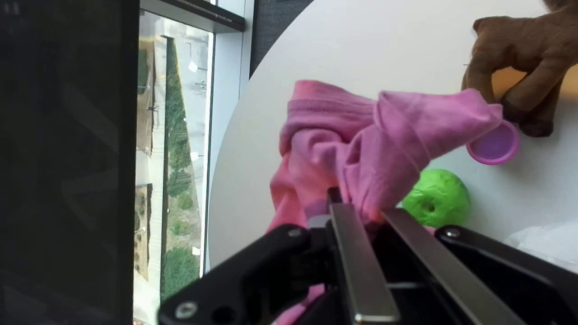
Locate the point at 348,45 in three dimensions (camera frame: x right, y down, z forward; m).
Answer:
(0.087, -0.176, 0.491)

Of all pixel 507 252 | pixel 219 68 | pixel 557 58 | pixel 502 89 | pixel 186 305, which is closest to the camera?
pixel 186 305

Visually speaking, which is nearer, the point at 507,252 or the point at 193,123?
the point at 507,252

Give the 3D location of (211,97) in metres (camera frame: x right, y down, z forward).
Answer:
(-0.404, -0.345, 1.707)

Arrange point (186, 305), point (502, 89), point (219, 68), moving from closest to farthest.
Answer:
point (186, 305) → point (502, 89) → point (219, 68)

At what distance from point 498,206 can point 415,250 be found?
374 millimetres

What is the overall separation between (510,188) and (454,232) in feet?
1.132

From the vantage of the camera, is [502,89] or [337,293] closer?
[337,293]

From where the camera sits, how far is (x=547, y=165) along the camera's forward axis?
1.243 feet

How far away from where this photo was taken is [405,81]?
45.3 centimetres

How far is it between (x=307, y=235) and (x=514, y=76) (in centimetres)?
39.3

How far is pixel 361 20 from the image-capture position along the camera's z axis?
18.82 inches

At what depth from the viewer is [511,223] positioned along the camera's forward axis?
40.3 centimetres

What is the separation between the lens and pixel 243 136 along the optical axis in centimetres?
61.3

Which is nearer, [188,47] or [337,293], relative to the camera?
[337,293]

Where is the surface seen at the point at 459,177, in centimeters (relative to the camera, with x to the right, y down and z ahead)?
(21.9, 1.7, 42.9)

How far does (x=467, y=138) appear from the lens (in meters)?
0.136

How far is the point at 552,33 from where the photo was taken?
1.068ft

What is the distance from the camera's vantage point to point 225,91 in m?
1.650

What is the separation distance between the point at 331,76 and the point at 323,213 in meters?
0.392

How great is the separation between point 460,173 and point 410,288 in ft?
1.253

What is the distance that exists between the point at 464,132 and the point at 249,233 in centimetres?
53.3

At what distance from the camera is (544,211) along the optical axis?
0.385 meters
